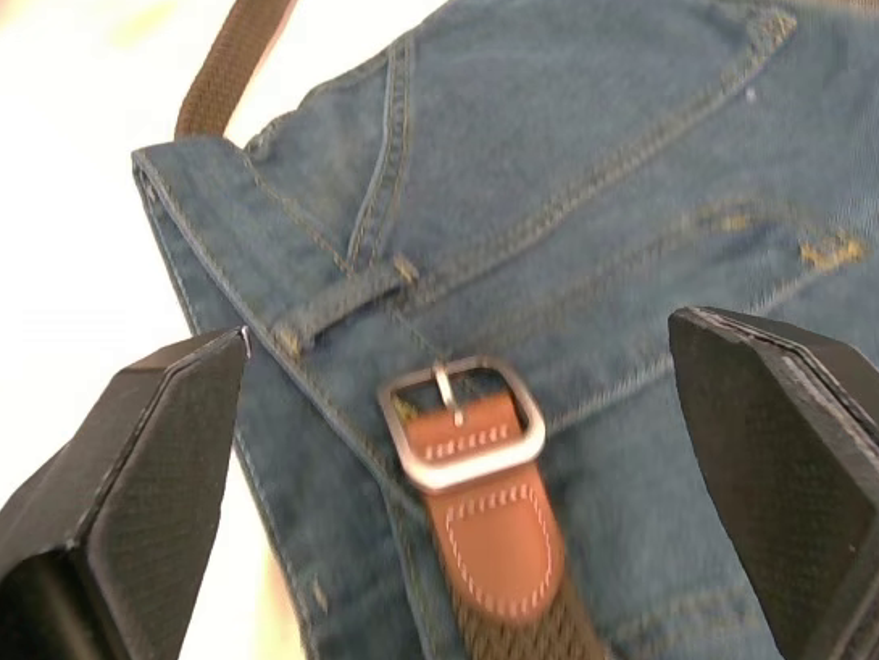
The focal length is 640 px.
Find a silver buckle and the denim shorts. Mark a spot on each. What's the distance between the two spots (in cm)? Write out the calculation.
Silver buckle: pixel (433, 476), depth ≈ 15.9 cm
Denim shorts: pixel (663, 115), depth ≈ 24.8 cm
Offset across the image ≈ 14.4 cm
Depth offset = 24.8 - 15.9 = 8.9 cm
Straight-line distance = √(offset across the image² + depth offset²) = √(14.4² + 8.9²) = 16.9 cm
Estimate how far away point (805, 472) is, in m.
0.065
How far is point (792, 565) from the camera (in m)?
0.068
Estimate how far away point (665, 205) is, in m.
0.227
